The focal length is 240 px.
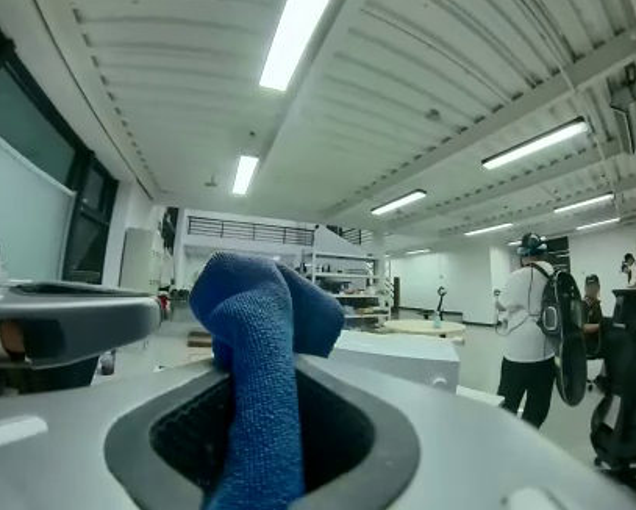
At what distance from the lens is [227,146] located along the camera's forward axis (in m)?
2.59

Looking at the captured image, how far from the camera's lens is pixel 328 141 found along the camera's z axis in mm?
2634

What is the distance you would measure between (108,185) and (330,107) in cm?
326.0

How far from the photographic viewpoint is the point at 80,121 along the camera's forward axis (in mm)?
1346

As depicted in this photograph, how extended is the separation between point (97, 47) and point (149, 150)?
170.7cm

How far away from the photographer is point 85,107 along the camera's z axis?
3.981 ft

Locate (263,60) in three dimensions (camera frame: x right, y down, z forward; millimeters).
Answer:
(-362, -1496, 1433)

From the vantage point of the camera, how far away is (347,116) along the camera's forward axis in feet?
7.20

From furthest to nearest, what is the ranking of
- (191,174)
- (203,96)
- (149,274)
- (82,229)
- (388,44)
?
(191,174) → (149,274) → (82,229) → (203,96) → (388,44)

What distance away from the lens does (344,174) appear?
352.4 cm

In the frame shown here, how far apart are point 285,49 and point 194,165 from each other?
2.55 m

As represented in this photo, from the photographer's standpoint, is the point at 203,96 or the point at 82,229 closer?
the point at 203,96

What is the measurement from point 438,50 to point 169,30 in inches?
77.62

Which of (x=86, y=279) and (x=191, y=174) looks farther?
(x=191, y=174)

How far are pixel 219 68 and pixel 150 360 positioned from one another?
339.0 cm

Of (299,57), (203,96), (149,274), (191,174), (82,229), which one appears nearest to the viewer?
(299,57)

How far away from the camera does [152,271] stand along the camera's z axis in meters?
2.91

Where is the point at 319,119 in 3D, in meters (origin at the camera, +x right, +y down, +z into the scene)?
(0.055, -1.395, 2.230)

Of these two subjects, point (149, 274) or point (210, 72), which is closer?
point (210, 72)

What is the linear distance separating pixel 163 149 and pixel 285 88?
2.15 metres

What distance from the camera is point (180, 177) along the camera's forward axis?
335.6 centimetres

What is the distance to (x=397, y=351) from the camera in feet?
2.30

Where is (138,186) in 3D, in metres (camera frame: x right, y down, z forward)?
(-2.846, -1.081, 2.972)
